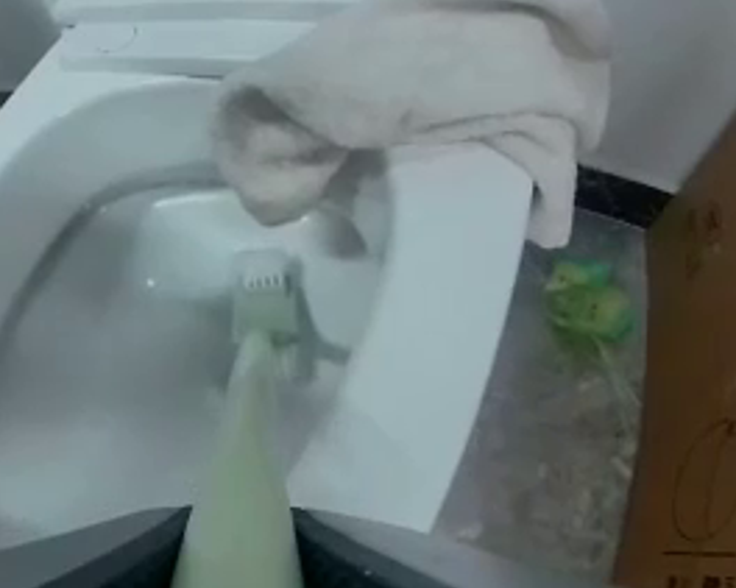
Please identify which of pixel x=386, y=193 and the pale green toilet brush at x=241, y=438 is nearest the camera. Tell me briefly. The pale green toilet brush at x=241, y=438, I think.
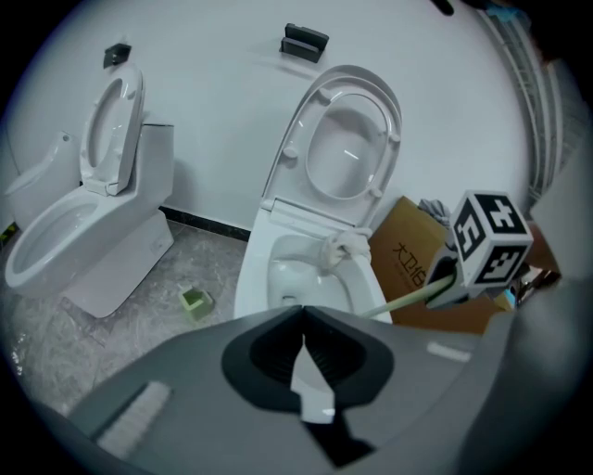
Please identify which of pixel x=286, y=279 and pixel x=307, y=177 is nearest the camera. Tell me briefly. Pixel x=307, y=177, I think.
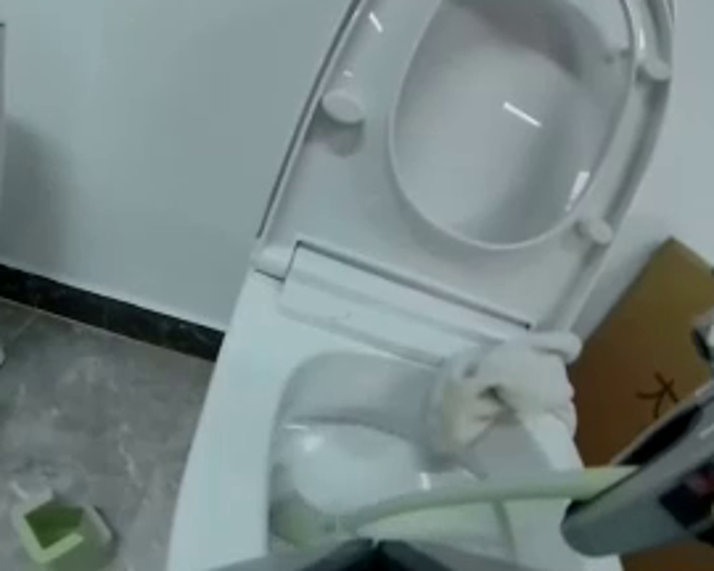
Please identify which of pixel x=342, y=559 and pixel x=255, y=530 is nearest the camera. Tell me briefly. Pixel x=342, y=559, I think.
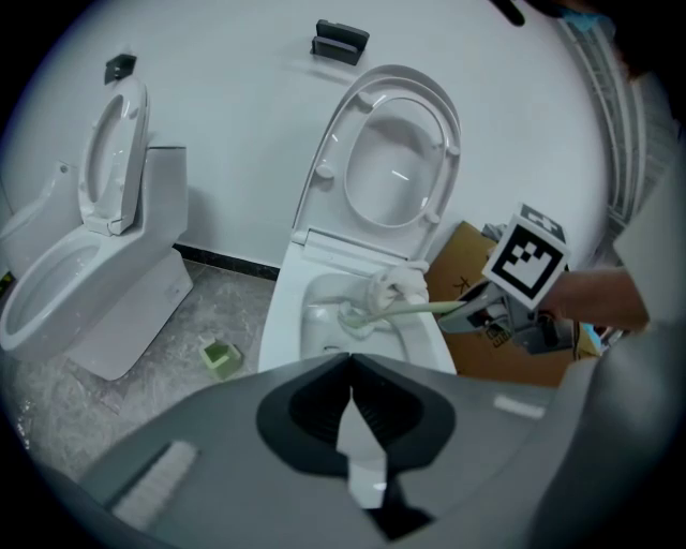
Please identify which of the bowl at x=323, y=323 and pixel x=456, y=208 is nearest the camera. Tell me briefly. The bowl at x=323, y=323, I think.
